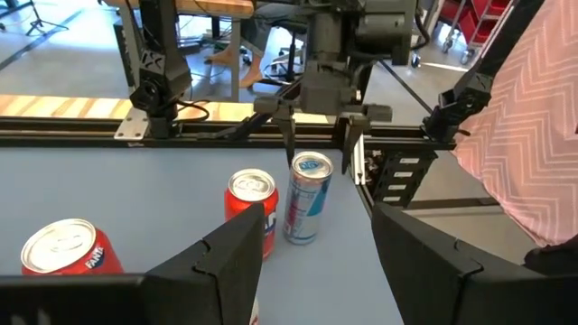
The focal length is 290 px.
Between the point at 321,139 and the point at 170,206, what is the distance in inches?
12.91

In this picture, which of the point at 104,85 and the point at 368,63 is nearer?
the point at 368,63

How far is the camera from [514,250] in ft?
5.43

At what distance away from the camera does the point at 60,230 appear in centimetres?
25.9

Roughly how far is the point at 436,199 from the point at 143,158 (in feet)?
6.16

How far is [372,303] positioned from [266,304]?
0.476ft

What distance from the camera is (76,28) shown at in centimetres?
329.7

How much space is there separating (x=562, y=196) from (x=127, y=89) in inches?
120.02

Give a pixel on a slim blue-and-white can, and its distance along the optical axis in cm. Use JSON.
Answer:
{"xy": [309, 198], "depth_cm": 37.4}

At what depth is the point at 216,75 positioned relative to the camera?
2.54m

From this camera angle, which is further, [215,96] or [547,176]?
[215,96]

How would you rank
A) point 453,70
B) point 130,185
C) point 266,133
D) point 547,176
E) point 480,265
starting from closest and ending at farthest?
1. point 480,265
2. point 130,185
3. point 266,133
4. point 547,176
5. point 453,70

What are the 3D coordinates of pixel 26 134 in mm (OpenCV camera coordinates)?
(-476, -55, 519)

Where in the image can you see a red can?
(237, 206)

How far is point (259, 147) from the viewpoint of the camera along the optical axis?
2.000ft

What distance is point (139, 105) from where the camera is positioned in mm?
515

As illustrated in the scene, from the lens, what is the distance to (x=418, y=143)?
25.63 inches

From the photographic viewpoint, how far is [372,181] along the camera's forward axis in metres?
0.71

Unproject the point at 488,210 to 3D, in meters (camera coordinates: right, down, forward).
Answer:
(1.298, 0.299, 1.912)
